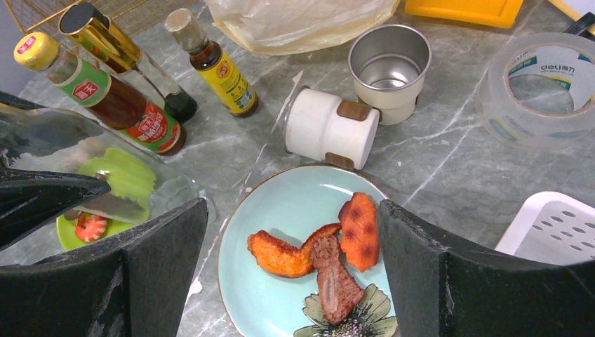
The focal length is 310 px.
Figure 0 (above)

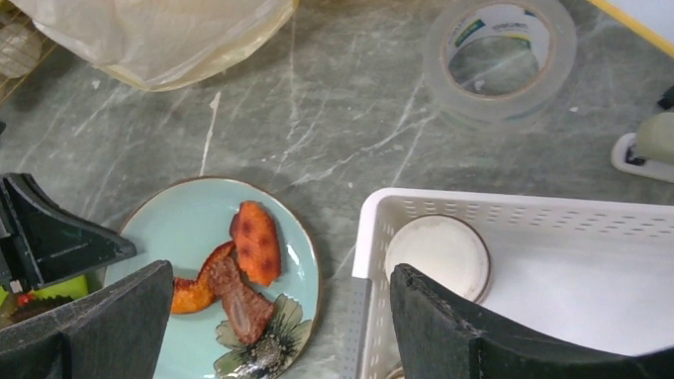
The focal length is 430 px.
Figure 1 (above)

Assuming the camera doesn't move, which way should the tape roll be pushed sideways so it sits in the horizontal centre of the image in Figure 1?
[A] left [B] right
A
